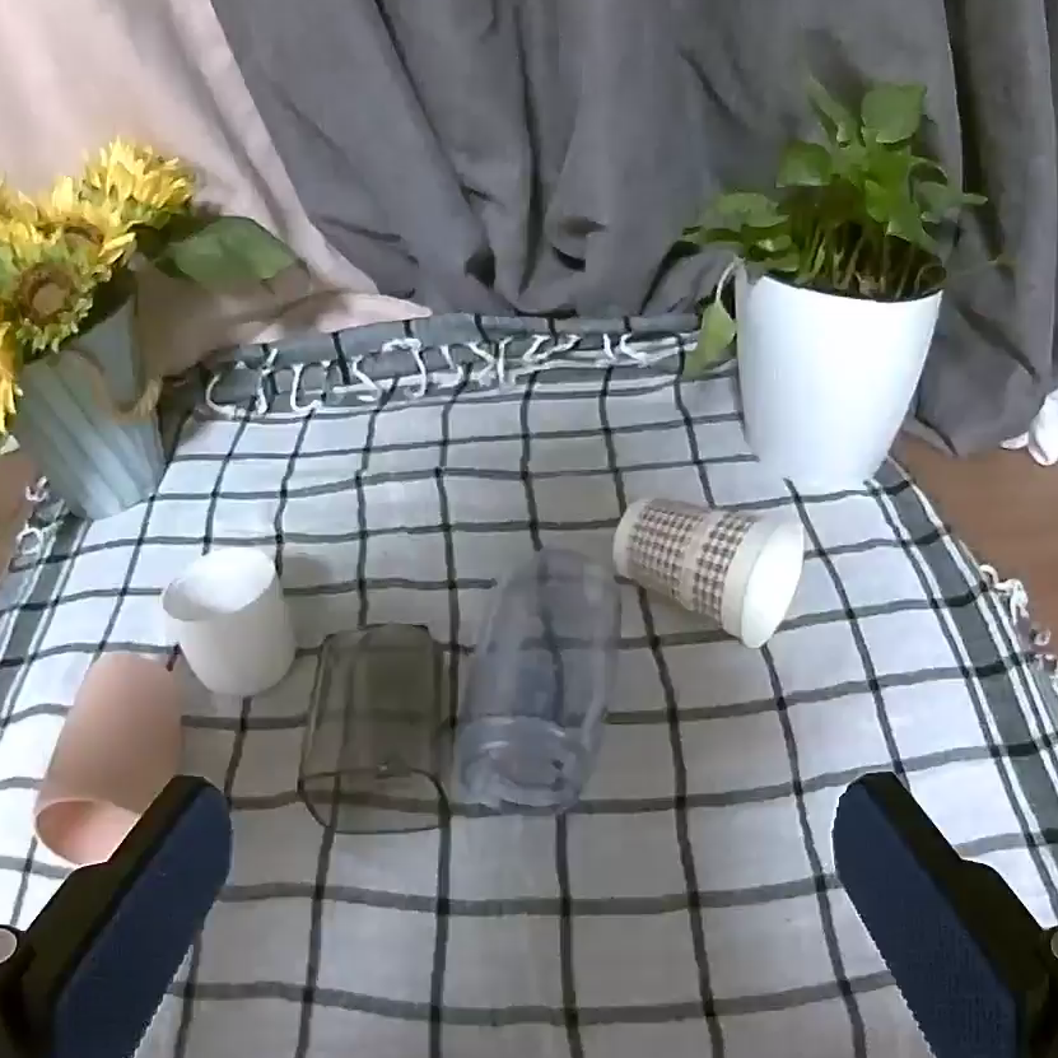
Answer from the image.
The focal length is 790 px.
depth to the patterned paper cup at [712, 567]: 41 cm
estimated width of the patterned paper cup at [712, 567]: 6 cm
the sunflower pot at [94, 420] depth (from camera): 51 cm
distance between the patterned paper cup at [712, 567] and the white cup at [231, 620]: 25 cm
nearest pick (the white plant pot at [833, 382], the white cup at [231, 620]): The white cup
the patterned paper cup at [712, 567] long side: 11 cm
